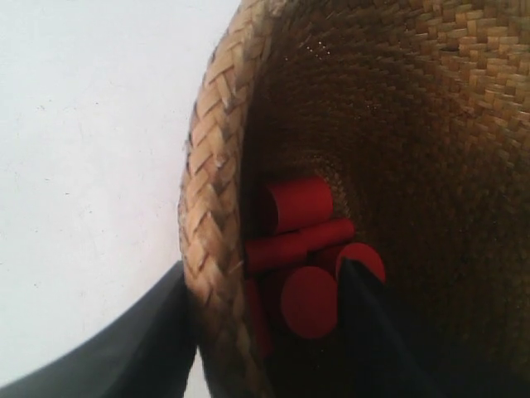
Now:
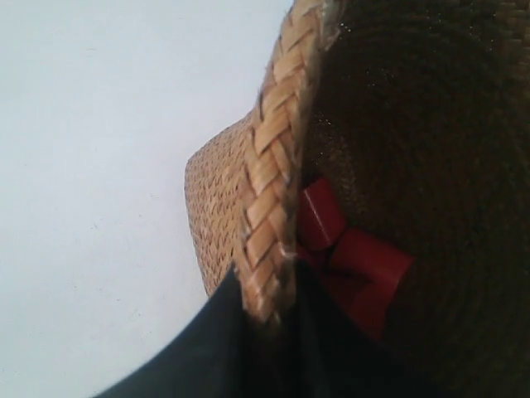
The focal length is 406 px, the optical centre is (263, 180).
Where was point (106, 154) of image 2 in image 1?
[62, 18]
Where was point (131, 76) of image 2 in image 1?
out of view
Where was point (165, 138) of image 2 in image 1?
[135, 13]
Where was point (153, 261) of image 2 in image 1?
[114, 153]
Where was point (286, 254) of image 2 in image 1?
moved
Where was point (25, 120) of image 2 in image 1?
out of view
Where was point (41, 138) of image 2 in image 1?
out of view
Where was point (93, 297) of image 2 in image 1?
[42, 182]
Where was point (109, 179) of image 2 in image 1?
[65, 49]
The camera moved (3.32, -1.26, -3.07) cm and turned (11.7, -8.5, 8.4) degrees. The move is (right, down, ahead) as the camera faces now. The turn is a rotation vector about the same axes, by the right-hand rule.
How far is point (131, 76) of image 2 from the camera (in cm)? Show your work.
In image 1: out of view, so can't triangulate
Depth by eye: about 47.5 cm
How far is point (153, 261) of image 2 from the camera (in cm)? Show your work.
In image 1: (114, 153)
Lens distortion: small
Without the rotation = (114, 153) rotated by (-11.7, 8.5, -8.4) degrees = (182, 253)
Parallax in x = 182 - 153 = 29 px
Pixels from centre = 182 - 263 = -81 px
Depth = (focal length * move right - pixels from centre * move ahead) / parallax = (406 * 3.32 - (-81) * (-3.07)) / 29 = (1347.92 - 248.67) / 29 = 1099.25 / 29 = 37.9 cm
